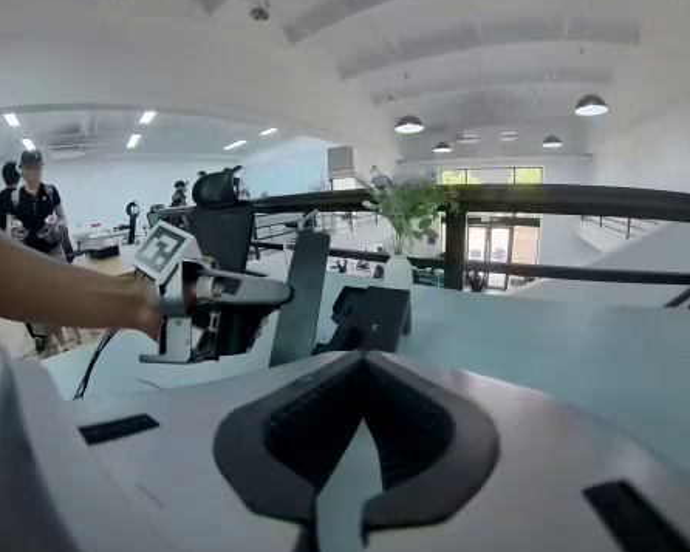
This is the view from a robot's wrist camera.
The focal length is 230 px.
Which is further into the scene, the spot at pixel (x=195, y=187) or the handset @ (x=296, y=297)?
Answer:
The spot at pixel (x=195, y=187)
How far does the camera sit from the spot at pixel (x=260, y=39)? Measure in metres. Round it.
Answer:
2.4m
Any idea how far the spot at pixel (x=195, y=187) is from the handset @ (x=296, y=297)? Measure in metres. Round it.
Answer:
1.0m
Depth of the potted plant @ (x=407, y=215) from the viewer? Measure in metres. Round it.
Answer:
0.5m
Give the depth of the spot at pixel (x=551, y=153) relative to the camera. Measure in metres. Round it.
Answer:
4.3m
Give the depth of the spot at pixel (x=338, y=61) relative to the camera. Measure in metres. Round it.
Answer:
3.5m
